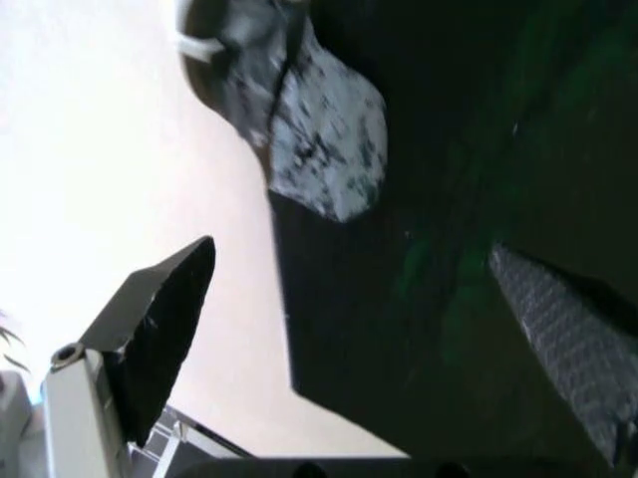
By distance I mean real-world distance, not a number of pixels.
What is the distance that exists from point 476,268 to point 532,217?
3.5 centimetres

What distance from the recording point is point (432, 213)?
0.174 metres

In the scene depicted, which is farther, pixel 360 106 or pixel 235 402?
pixel 235 402

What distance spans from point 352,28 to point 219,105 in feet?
0.267

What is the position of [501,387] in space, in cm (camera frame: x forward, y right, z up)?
(21.3, 12.4, -7.3)

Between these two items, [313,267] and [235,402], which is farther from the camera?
[235,402]

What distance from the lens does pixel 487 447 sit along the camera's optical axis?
0.747 ft

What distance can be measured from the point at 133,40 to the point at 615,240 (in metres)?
0.303

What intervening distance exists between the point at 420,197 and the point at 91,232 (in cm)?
37.9

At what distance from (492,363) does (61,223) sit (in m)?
0.462

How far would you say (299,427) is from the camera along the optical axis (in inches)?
19.31

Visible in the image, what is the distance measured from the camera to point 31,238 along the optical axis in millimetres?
424

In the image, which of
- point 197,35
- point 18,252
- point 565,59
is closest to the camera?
point 565,59

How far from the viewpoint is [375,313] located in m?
0.211

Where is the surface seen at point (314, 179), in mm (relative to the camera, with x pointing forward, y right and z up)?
(175, 0, 25)

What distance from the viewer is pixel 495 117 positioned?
0.469ft

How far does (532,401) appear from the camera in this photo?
20.6cm

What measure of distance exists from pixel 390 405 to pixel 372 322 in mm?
62

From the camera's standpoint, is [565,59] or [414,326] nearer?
[565,59]

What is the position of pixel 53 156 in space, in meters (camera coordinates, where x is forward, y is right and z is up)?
(0.324, -0.262, 0.063)

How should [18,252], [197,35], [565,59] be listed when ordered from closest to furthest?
1. [565,59]
2. [197,35]
3. [18,252]

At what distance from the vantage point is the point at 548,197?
153 mm

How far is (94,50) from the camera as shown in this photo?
9.59 inches
